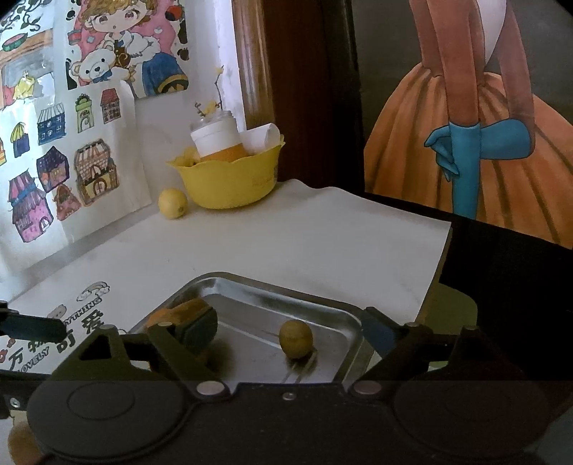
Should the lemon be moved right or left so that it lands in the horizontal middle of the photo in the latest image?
right

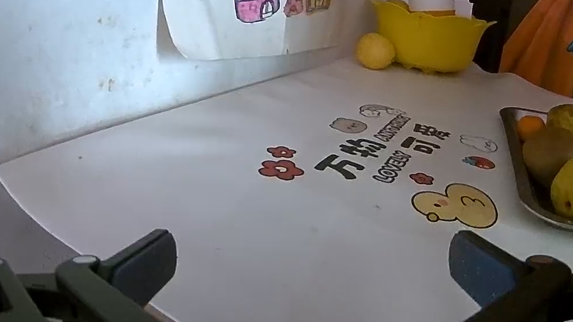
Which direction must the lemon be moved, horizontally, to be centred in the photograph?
left

